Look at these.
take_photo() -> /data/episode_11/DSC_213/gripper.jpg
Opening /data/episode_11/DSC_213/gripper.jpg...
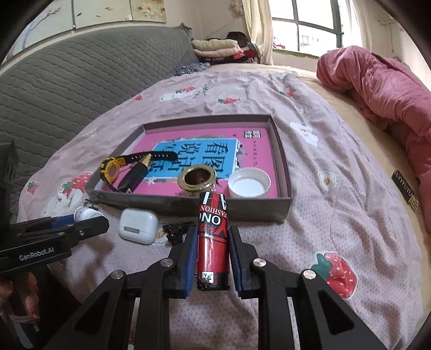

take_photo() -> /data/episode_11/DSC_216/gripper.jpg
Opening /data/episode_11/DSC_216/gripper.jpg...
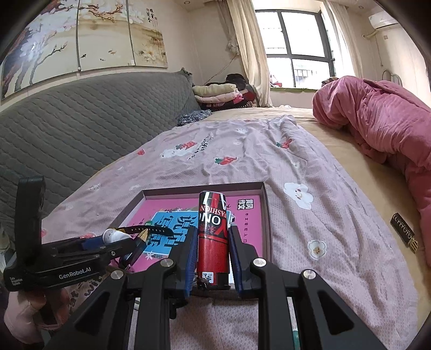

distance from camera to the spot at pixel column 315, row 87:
2.176m.
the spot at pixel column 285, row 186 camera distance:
0.352m.
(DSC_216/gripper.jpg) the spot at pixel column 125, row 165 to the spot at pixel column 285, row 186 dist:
0.648m.
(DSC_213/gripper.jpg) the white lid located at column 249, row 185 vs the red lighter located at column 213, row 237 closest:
The red lighter.
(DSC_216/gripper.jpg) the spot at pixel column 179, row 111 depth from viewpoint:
1.417m.
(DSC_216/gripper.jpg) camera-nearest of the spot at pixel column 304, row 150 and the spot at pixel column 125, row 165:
The spot at pixel column 304, row 150.
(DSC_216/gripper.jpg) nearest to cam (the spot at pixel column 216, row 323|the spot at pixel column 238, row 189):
The spot at pixel column 216, row 323.
